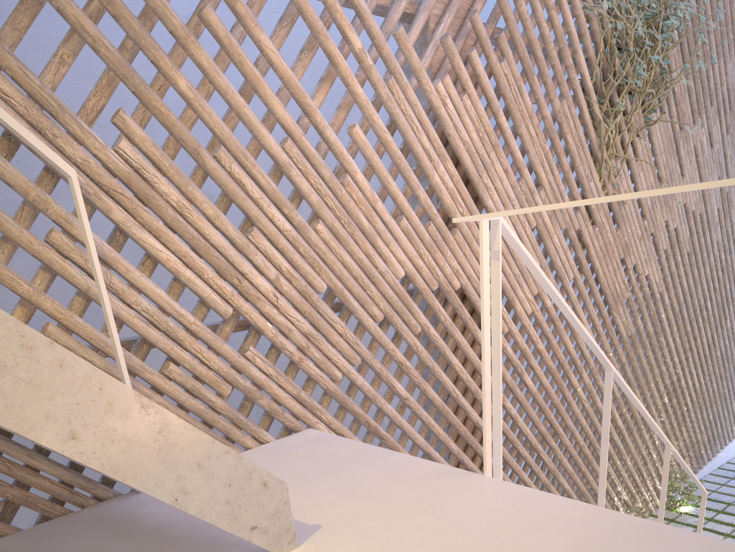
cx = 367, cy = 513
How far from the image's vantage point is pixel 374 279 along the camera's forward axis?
1.74m

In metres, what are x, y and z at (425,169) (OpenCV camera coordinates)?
(0.18, -1.04, 1.80)

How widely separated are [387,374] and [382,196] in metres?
0.52

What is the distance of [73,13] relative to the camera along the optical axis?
1.07 metres

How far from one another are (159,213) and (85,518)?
26.1 inches

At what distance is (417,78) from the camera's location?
5.59 feet

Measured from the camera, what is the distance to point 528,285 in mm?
2342

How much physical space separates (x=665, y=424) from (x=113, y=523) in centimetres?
369

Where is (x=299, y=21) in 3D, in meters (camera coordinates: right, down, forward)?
(-0.34, -2.47, 2.97)

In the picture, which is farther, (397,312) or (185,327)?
(397,312)

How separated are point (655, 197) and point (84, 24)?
2.83m

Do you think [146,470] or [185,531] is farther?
[185,531]

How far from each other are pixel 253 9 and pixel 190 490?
1.25 m

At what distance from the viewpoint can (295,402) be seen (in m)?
1.63

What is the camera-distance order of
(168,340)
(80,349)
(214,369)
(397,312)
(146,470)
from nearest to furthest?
(146,470) < (80,349) < (168,340) < (214,369) < (397,312)

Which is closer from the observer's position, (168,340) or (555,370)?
(168,340)

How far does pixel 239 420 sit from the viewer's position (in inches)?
59.3

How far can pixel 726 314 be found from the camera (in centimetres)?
427

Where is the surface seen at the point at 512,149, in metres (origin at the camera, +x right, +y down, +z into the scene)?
(0.51, -1.28, 2.07)

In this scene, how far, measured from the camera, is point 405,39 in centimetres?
162

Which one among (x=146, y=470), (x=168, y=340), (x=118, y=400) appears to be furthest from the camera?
(x=168, y=340)

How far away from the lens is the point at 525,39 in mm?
2076

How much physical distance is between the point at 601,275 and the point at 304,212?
1.62 metres
